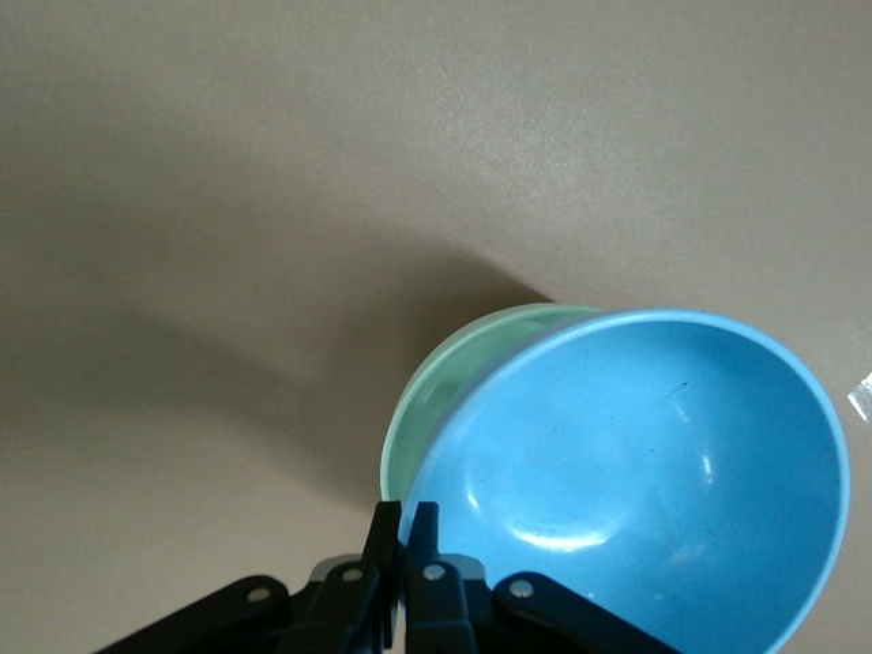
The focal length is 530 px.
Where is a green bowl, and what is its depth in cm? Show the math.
Pixel: (477, 344)
Edge pixels: (381, 460), (545, 302)
Span in pixels = √((545 − 381)² + (460 − 302)²) = 228 px
True span ≈ 8.9 cm
Distance from the camera = focal length × true span / span in pixels = 530 × 8.9 / 228 = 20.7 cm
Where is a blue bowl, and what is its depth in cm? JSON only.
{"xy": [649, 459], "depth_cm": 18.0}
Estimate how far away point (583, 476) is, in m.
0.182
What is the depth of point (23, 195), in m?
0.200
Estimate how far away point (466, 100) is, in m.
0.215
